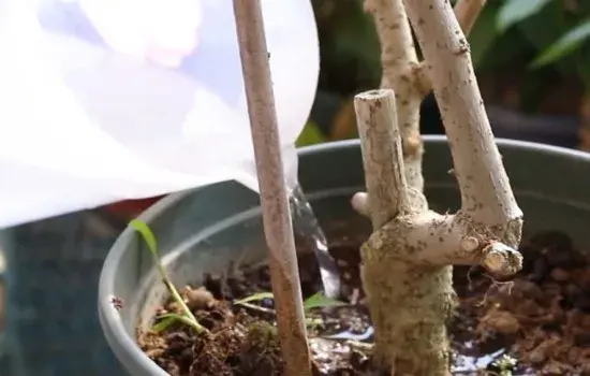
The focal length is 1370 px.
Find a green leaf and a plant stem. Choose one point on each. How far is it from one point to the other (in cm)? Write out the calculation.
Green leaf: pixel (321, 302), depth ≈ 68.1 cm
Plant stem: pixel (178, 297), depth ≈ 68.0 cm
Difference in the image plane ≈ 7.1 cm
Depth difference = 68.1 − 68.0 = 0.1 cm
Distance = √(difference in the image plane² + depth difference²) = √(7.1² + 0.1²) = 7.1 cm
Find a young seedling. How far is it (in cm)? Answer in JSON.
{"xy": [167, 284], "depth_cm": 68.1}
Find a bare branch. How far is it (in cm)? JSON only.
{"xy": [444, 243], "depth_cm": 58.1}
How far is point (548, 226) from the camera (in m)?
0.74
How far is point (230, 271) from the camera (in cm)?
73.2
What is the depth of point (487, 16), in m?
0.99
